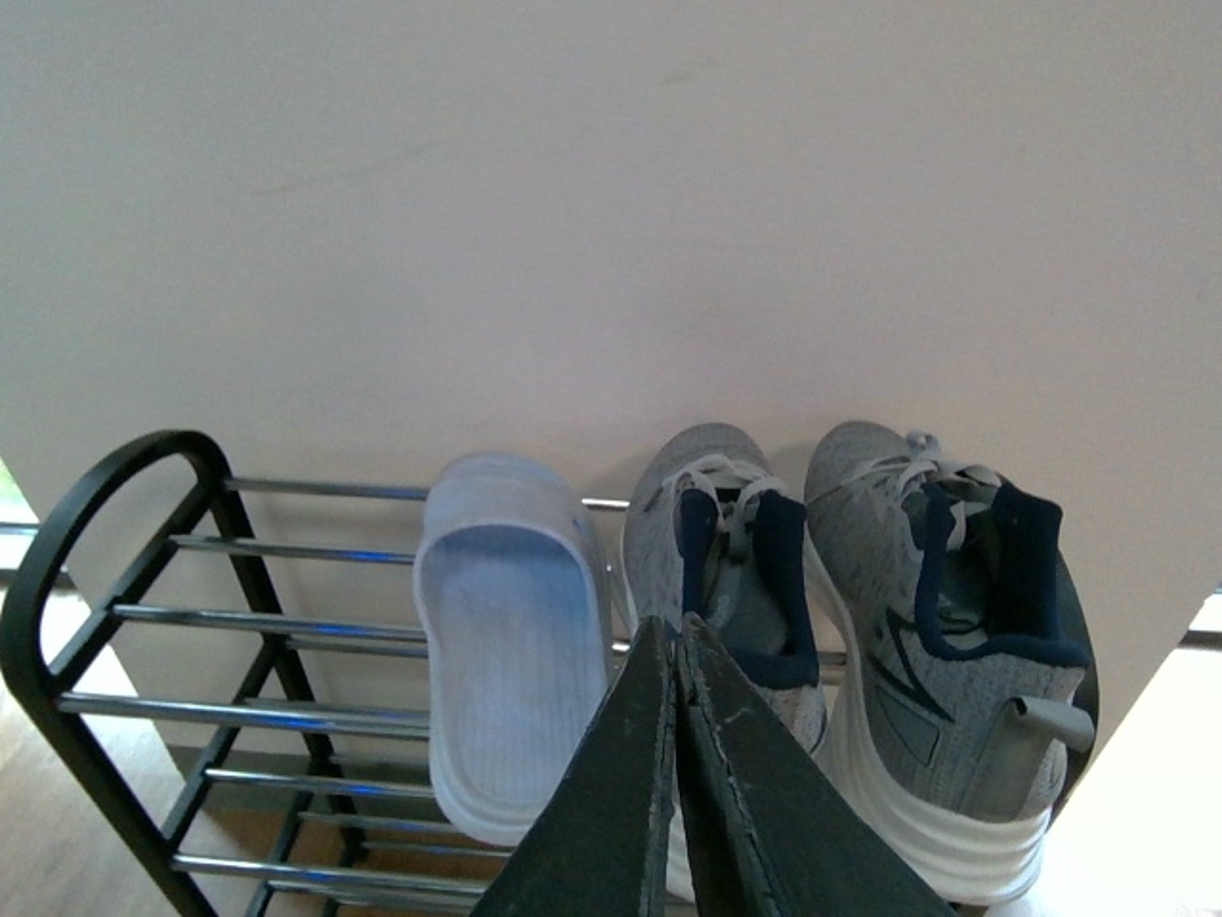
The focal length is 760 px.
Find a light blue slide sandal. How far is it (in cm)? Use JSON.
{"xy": [499, 650], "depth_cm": 38.9}
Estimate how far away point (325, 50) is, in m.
0.390
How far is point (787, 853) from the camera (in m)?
0.061
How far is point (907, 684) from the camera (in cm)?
27.8
